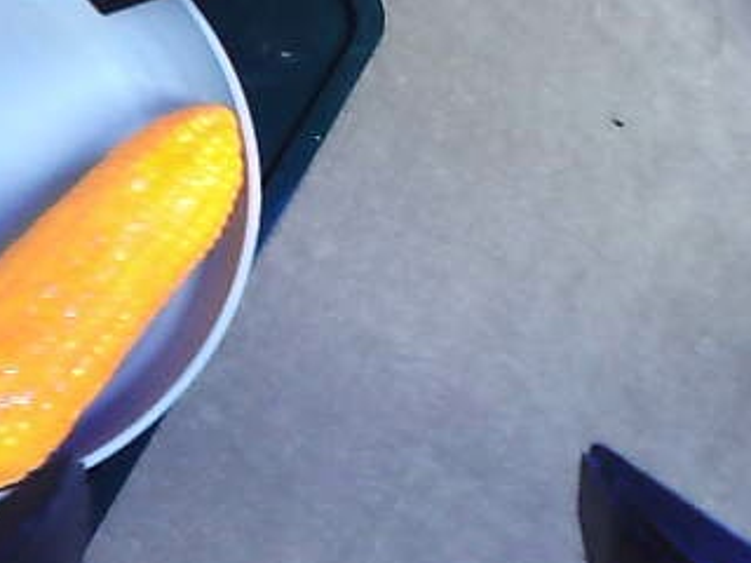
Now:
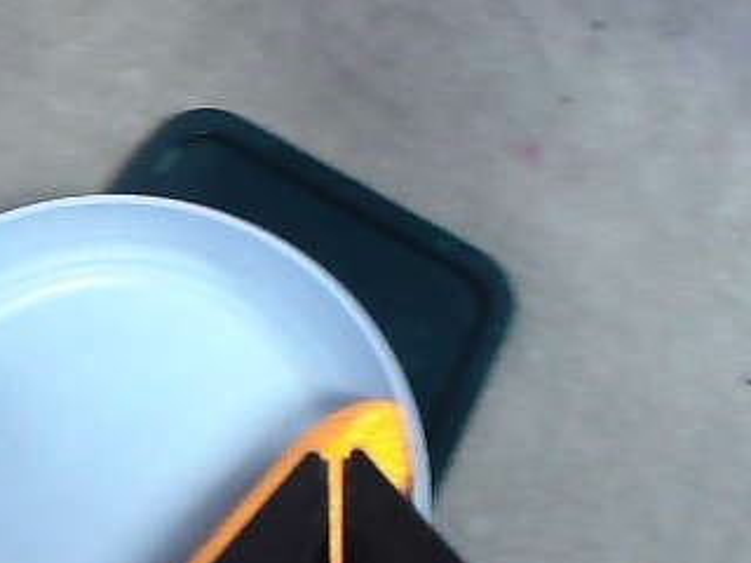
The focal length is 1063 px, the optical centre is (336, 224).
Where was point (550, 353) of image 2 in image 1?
[415, 77]
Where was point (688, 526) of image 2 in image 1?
[535, 259]
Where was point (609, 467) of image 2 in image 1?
[462, 198]
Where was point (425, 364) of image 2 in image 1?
[281, 79]
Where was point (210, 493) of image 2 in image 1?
[34, 197]
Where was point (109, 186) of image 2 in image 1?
out of view
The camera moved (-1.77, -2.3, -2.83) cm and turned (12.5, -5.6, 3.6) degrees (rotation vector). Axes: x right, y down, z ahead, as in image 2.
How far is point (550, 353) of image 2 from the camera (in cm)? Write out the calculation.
In image 1: (415, 77)
Lens distortion: small
Corrected for the turn = (415, 77) rotated by (-12.5, 5.6, -3.6) degrees = (518, 302)
Parallax in y = 302 - 353 = -51 px
Pixels from centre = 302 - 224 = 78 px
Depth = (focal length * move down - pixels from centre * move ahead) / parallax = (1063 * (-2.3) - 78 * (-2.83)) / (-51) = (-2444.9 - (-220.74)) / (-51) = -2224.16 / (-51) = 43.6 cm
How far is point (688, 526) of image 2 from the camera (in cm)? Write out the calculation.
In image 1: (535, 259)
Lens distortion: small
Corrected for the turn = (535, 259) rotated by (-12.5, 5.6, -3.6) degrees = (663, 484)
Parallax in y = 484 - 526 = -42 px
Pixels from centre = 484 - 224 = 260 px
Depth = (focal length * move down - pixels from centre * move ahead) / parallax = (1063 * (-2.3) - 260 * (-2.83)) / (-42) = (-2444.9 - (-735.8)) / (-42) = -1709.1 / (-42) = 40.7 cm
